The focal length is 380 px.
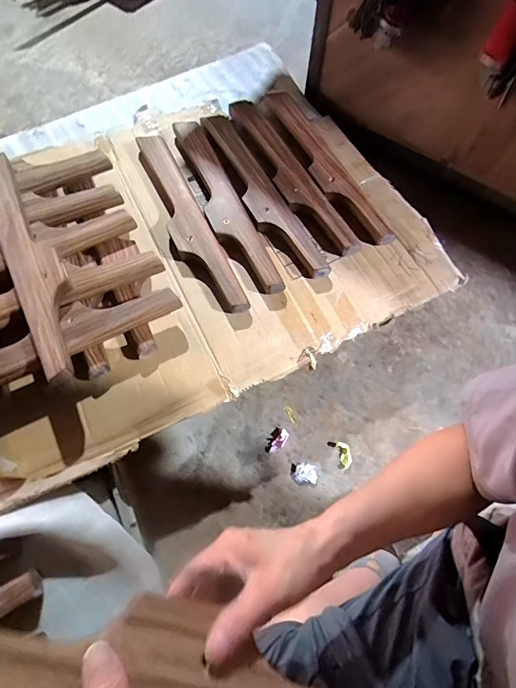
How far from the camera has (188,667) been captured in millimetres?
268

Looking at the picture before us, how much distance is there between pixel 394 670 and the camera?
0.392 m

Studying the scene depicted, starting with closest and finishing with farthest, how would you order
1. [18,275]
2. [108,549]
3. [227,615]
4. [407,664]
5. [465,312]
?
[227,615]
[407,664]
[108,549]
[18,275]
[465,312]

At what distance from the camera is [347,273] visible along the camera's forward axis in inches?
35.39

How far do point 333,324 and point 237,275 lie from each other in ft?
0.810

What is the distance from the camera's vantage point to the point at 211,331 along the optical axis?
2.731 feet

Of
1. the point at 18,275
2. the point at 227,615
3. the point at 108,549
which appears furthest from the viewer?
the point at 18,275

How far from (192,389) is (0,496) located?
382mm

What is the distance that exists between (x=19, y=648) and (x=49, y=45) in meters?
2.037

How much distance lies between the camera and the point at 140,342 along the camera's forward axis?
78.7 cm

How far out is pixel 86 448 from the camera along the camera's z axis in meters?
0.728

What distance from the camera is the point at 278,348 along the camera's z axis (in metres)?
0.822

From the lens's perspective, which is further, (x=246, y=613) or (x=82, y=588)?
(x=82, y=588)

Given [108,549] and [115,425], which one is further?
[115,425]

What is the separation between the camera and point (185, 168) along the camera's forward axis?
1.027 m

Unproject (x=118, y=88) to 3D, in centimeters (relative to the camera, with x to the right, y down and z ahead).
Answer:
(-55.0, -100.8, 149.6)

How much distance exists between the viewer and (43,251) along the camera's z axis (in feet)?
2.499

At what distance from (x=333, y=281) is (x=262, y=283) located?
167 millimetres

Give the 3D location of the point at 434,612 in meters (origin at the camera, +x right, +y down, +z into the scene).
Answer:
(0.193, 0.293, 0.413)

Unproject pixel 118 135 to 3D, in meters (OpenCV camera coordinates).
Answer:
(-0.397, -0.593, 1.080)

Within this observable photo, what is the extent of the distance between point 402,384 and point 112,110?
1.179 meters

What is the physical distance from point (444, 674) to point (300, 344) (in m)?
0.563

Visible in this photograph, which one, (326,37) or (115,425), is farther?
(326,37)
